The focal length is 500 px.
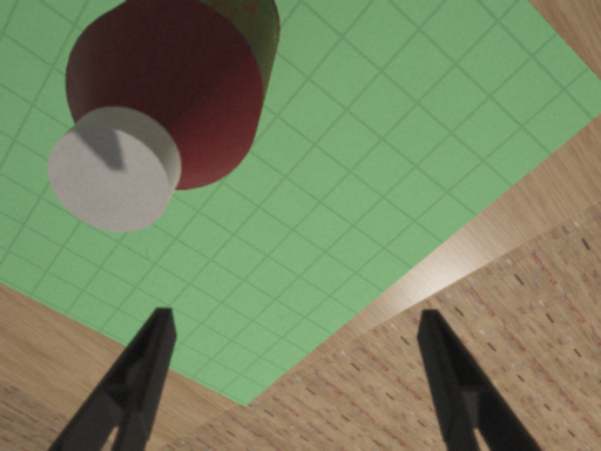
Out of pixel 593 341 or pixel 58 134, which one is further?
pixel 593 341

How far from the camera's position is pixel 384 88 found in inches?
11.30

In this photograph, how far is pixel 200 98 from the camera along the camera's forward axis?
145 millimetres

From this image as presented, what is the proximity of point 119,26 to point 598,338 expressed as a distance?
145.3 cm

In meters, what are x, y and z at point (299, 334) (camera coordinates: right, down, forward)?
(0.000, 0.087, 0.399)

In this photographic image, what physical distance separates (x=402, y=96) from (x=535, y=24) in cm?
7.8

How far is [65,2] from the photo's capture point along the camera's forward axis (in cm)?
26.6

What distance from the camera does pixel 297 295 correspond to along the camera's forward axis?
1.234 feet

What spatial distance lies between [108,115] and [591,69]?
26.8 cm

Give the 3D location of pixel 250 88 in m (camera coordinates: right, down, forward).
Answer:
(-0.016, -0.044, 0.162)

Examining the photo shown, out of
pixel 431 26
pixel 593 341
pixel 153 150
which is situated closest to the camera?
pixel 153 150

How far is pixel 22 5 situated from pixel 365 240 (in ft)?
0.804

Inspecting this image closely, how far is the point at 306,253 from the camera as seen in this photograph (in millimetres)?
354

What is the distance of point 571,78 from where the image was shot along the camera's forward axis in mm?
281

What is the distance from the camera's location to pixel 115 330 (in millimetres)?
402

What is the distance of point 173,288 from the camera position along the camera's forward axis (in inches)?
14.78

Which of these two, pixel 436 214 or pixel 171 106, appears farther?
pixel 436 214
